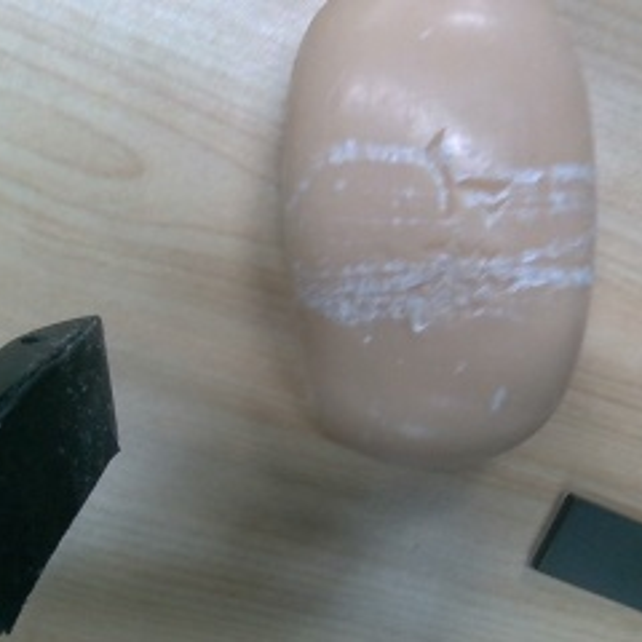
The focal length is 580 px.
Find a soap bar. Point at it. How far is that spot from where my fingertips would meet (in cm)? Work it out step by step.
Where the fingertips would meet: pixel (398, 354), depth ≈ 11.2 cm
Soap bar: pixel (440, 228), depth ≈ 9.6 cm
Ahead = object depth - fingertip depth = 9.6 - 11.2 = -1.6 cm
Right of the fingertips ≈ 0.6 cm
Down from the fingertips ≈ -2.2 cm
Distance = √(ahead² + right² + down²) = √((-1.6)² + 0.6² + (-2.2)²) = 2.8 cm
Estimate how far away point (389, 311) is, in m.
0.098
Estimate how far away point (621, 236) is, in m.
0.128
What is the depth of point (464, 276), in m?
0.098
